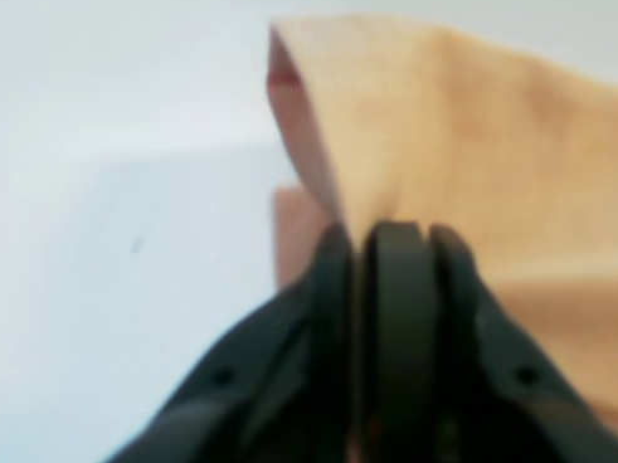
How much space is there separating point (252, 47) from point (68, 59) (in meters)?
0.042

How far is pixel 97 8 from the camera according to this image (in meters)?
0.169

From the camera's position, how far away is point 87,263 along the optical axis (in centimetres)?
15.7

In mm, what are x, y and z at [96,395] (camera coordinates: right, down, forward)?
(-46, 36, 151)

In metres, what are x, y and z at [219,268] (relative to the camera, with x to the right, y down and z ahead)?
(-0.019, 0.008, 0.152)

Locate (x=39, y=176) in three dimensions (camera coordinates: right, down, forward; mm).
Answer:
(-59, -11, 162)

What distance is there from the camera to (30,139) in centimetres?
16.5

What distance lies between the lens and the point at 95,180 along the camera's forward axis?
0.160 meters

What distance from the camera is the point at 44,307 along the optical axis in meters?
0.156

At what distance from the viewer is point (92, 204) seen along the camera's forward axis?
0.159 meters

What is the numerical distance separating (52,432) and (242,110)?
8.2 cm

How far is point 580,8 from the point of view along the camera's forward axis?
0.149m

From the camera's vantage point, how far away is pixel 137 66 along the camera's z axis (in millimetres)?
164

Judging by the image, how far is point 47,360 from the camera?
0.154 metres
